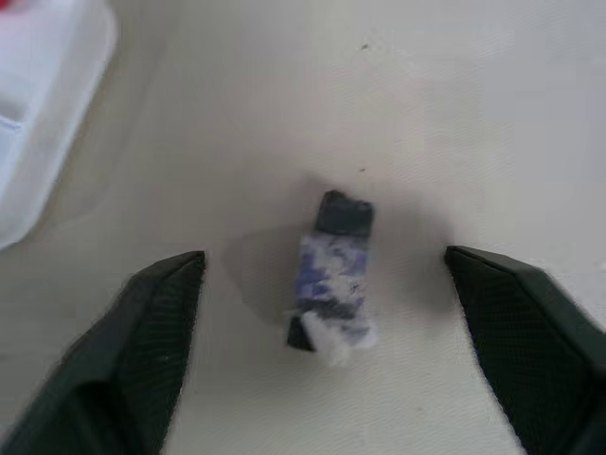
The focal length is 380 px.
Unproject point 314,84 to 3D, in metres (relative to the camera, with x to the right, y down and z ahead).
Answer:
(0.005, -0.042, 0.110)

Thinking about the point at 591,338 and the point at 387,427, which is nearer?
the point at 591,338

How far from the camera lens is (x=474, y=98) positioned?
0.352 feet

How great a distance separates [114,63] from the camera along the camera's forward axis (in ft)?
0.36

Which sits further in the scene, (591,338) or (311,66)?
(311,66)

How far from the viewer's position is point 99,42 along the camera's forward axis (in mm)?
104

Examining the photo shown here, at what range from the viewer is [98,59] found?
10.4 cm

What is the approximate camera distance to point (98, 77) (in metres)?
0.10

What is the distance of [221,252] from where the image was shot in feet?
0.35

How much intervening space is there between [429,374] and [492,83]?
0.279 feet

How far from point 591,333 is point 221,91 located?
0.10 m

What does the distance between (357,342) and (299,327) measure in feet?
0.05

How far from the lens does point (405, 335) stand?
0.340 feet

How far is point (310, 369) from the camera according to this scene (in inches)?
4.08

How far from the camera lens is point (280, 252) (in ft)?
0.35

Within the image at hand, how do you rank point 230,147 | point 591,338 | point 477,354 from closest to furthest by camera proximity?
point 591,338 → point 477,354 → point 230,147

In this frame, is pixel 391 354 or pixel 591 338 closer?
pixel 591 338

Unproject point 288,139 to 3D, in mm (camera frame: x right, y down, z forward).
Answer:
(-3, -26, 110)

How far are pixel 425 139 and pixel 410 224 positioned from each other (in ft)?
0.08

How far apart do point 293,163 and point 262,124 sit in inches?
0.58

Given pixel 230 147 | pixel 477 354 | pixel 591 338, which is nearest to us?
pixel 591 338

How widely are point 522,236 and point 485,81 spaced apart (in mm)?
46

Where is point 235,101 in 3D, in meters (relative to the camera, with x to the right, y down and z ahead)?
(-0.019, -0.037, 0.111)
